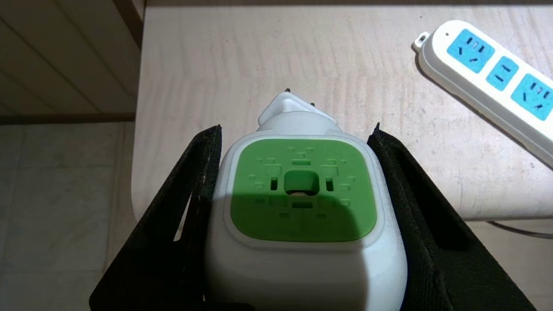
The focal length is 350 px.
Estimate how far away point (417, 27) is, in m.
0.357
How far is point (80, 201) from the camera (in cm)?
112.5
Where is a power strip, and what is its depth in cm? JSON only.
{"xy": [507, 95], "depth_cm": 30.0}
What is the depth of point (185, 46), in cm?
35.0
